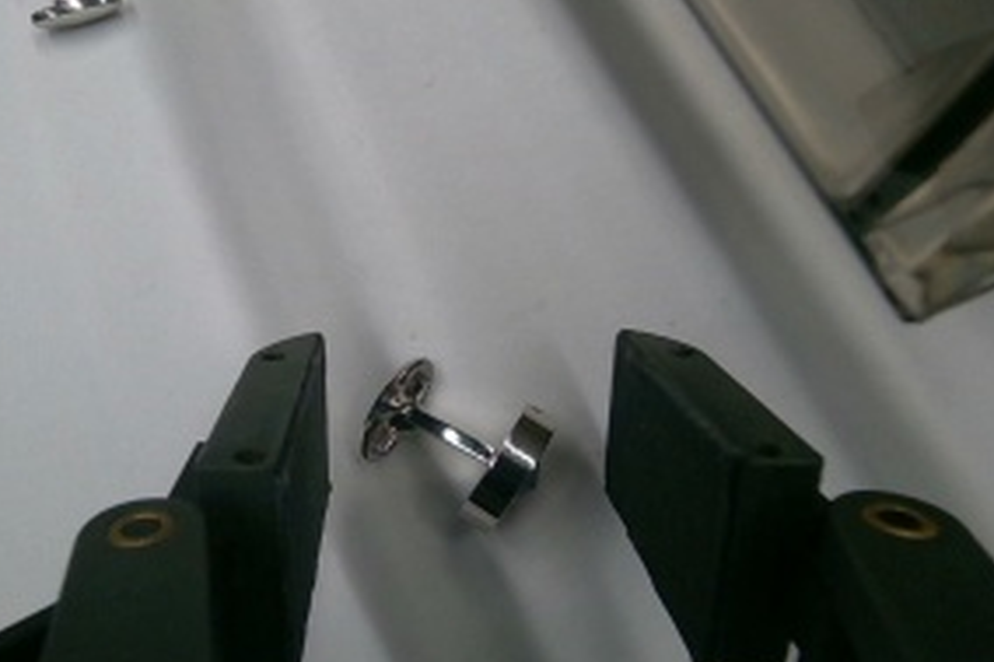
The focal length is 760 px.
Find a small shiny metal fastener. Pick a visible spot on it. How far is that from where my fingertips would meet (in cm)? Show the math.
Where the fingertips would meet: at (464, 384), depth ≈ 11.2 cm
Small shiny metal fastener: at (397, 418), depth ≈ 11.8 cm
Ahead = object depth - fingertip depth = 11.8 - 11.2 = 0.6 cm
Right of the fingertips ≈ -1.0 cm
Down from the fingertips ≈ 0.6 cm
Straight-line distance = √(ahead² + right² + down²) = √(0.6² + (-1.0)² + 0.6²) = 1.3 cm
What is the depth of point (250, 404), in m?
0.081
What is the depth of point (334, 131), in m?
0.136
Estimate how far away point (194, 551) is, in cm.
6.2
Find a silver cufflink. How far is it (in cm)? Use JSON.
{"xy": [89, 8], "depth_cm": 14.5}
